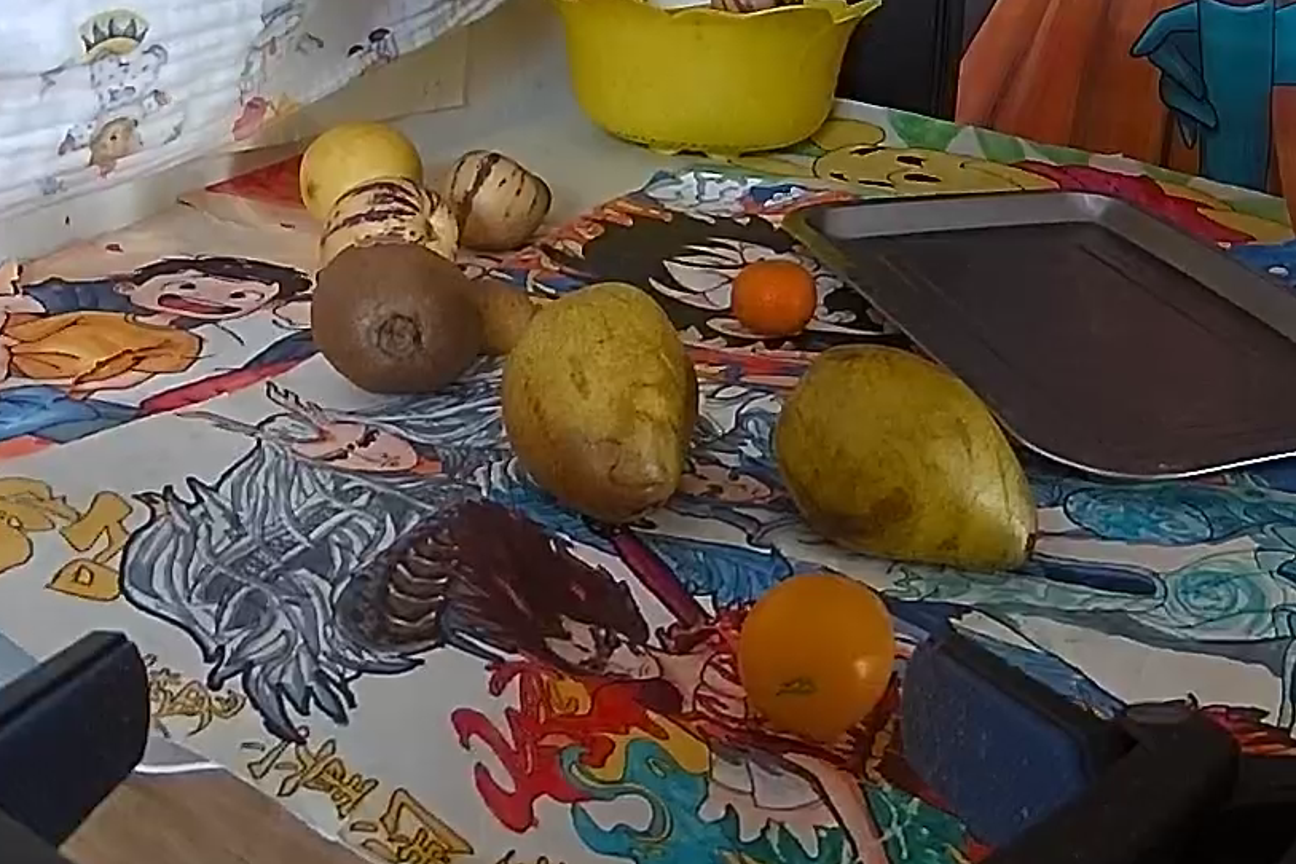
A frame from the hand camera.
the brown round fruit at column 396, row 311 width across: 5 cm
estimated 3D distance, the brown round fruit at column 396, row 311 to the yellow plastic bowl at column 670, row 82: 39 cm
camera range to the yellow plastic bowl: 70 cm
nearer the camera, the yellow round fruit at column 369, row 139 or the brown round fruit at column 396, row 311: the brown round fruit
